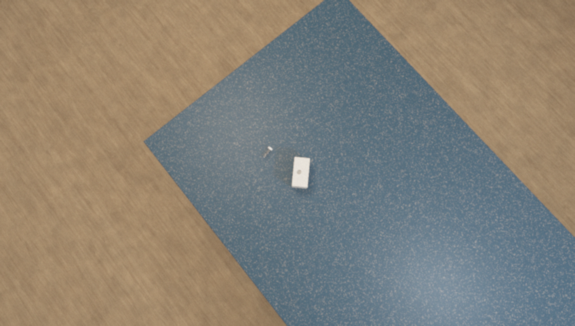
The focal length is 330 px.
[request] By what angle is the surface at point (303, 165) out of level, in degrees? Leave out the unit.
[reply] 0
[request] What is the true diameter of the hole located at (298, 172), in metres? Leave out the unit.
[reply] 0.01
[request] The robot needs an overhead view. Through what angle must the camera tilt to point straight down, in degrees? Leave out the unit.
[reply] 9
